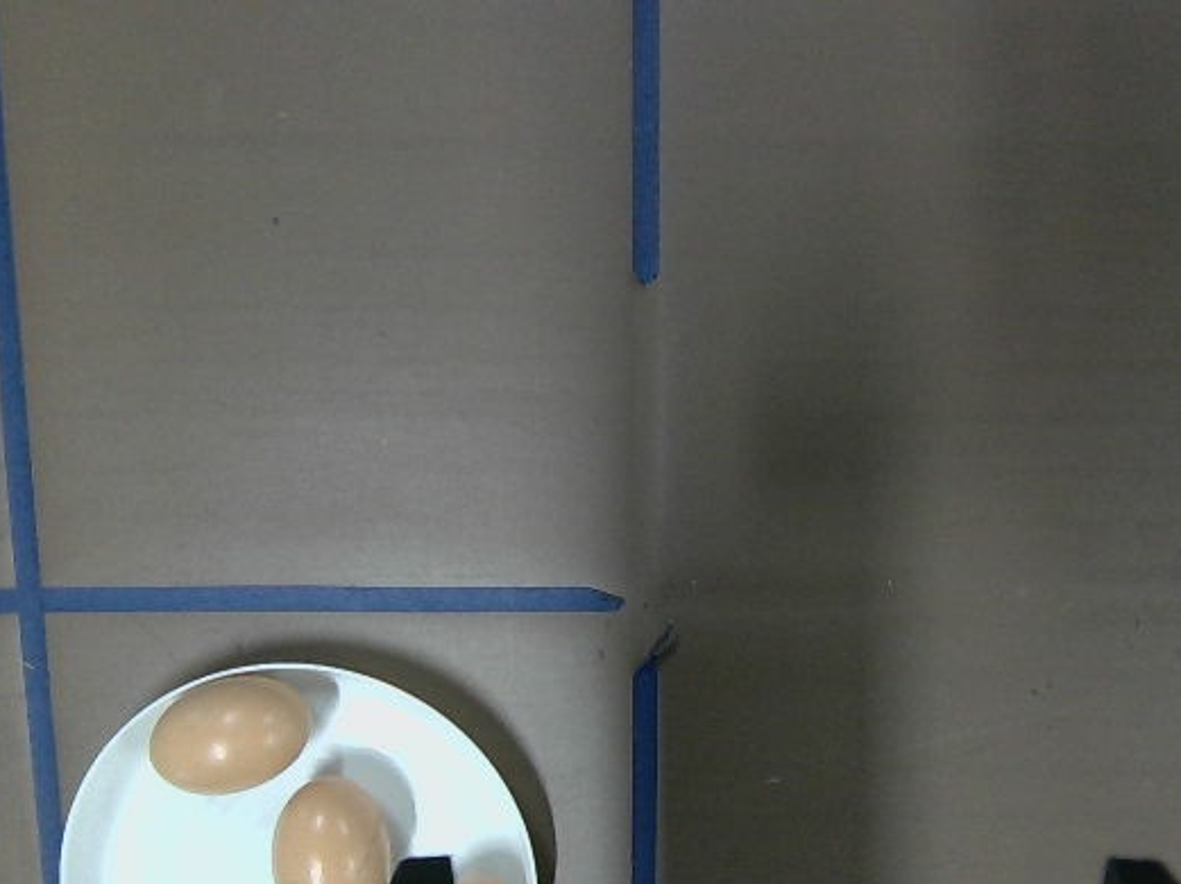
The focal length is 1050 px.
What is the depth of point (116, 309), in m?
0.387
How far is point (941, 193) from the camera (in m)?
0.380
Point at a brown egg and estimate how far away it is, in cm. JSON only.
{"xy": [332, 839], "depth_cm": 38.3}
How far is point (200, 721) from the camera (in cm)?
37.3
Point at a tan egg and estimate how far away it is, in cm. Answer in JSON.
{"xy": [232, 731], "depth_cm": 37.2}
